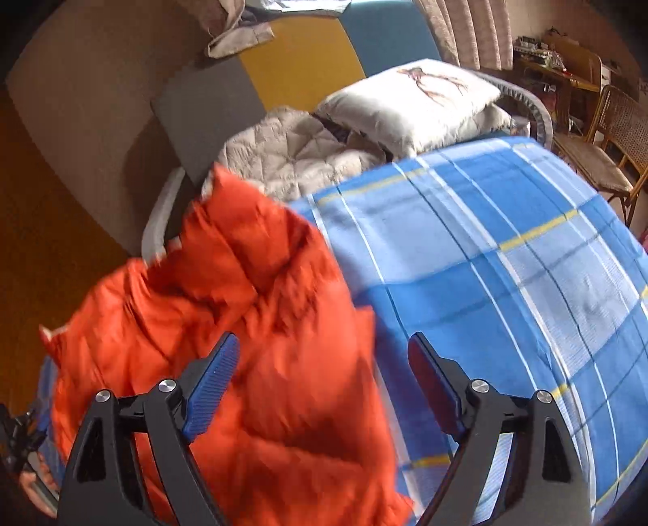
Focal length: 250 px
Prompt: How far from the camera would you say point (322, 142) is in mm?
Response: 669mm

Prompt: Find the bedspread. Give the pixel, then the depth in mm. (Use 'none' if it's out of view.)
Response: (506, 283), 191mm

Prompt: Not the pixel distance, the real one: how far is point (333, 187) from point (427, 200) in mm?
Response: 133mm

